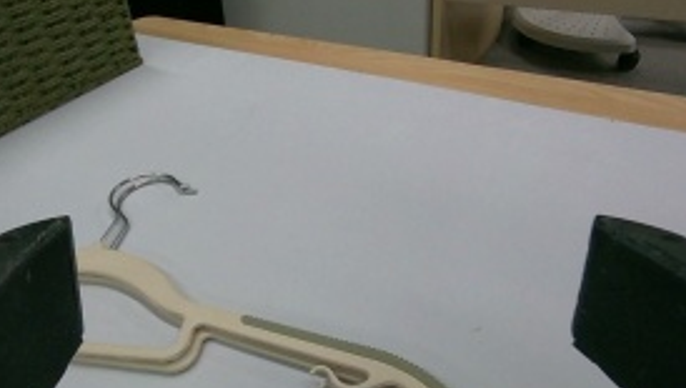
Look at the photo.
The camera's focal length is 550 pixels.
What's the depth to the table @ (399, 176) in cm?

36 cm

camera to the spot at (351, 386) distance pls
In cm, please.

23 cm

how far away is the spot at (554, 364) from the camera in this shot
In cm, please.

24 cm

